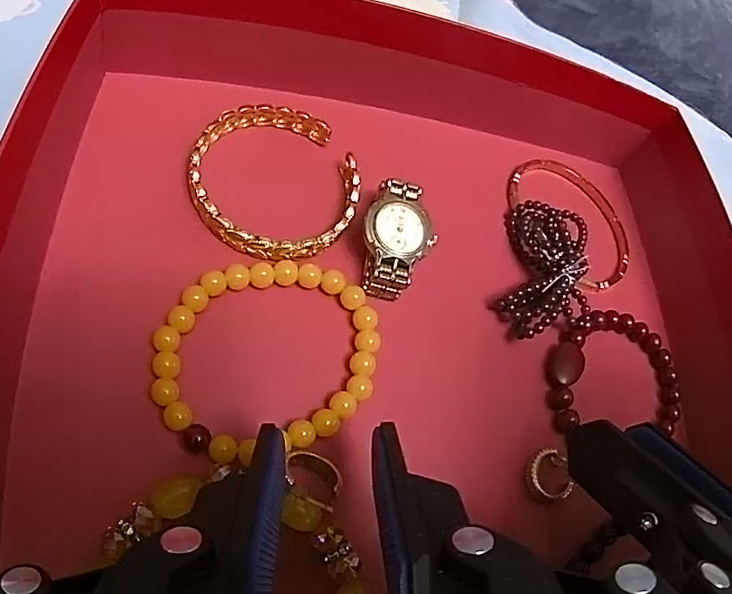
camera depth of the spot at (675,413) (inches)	7.1
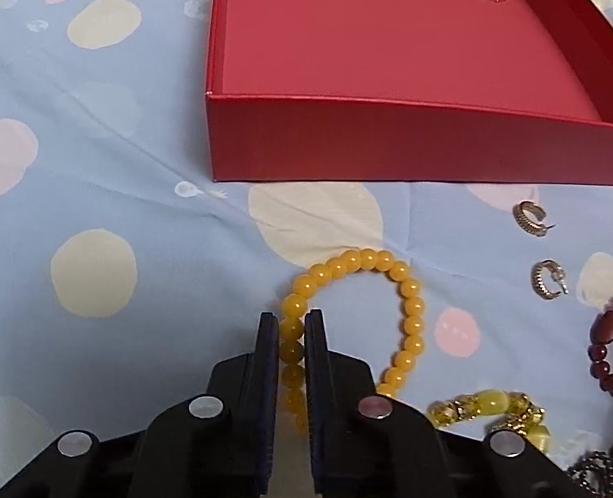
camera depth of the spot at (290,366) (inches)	5.3
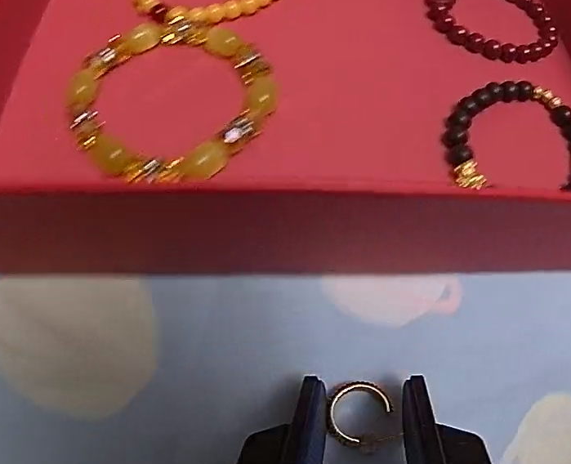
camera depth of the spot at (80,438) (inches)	4.5
